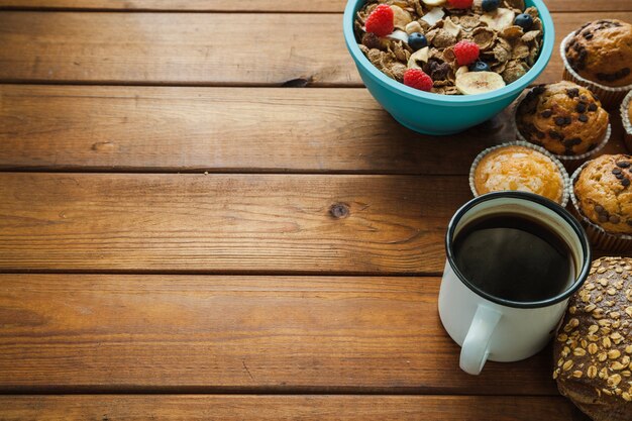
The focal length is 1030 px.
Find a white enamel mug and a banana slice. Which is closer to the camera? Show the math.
White enamel mug: at (496, 313), depth ≈ 59.0 cm
Banana slice: at (479, 82), depth ≈ 70.4 cm
Depths: 59.0 < 70.4
Answer: white enamel mug
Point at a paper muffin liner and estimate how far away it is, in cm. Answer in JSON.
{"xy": [531, 147], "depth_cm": 71.8}
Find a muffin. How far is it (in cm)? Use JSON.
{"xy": [519, 172], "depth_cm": 69.4}
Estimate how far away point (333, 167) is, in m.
0.740
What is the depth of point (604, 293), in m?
0.633
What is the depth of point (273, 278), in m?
0.689
